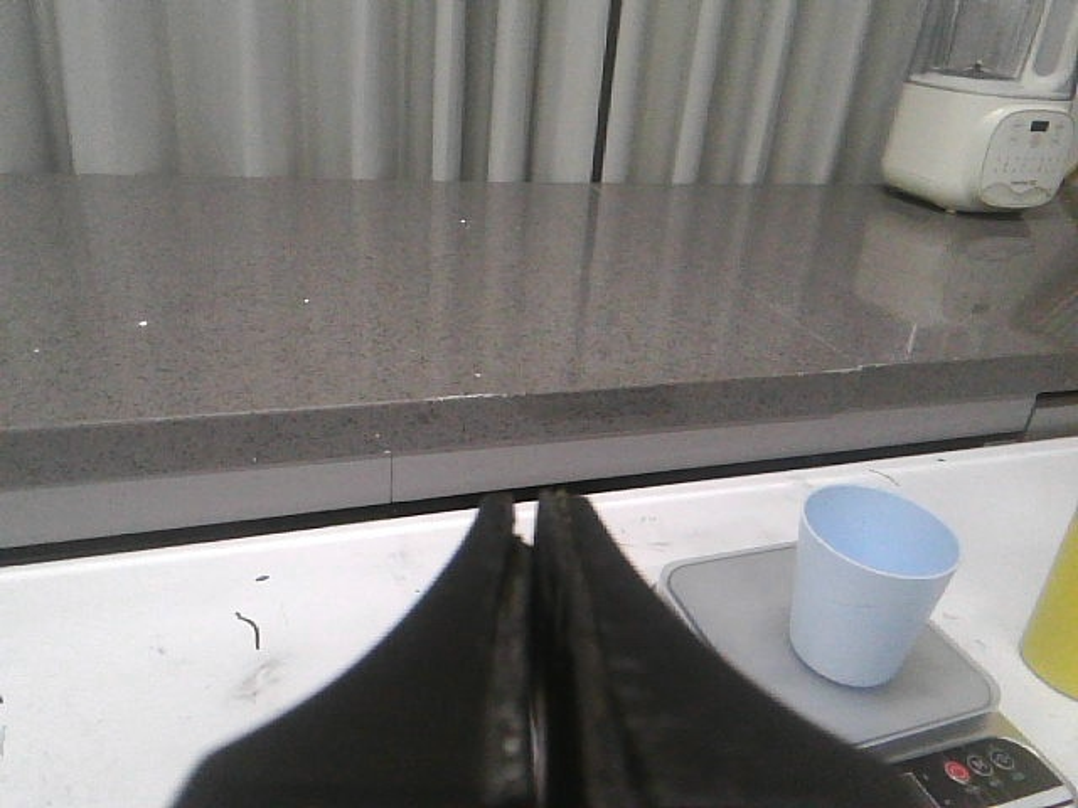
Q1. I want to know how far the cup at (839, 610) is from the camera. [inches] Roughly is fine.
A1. 16 in

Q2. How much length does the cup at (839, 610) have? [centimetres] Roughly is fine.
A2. 10 cm

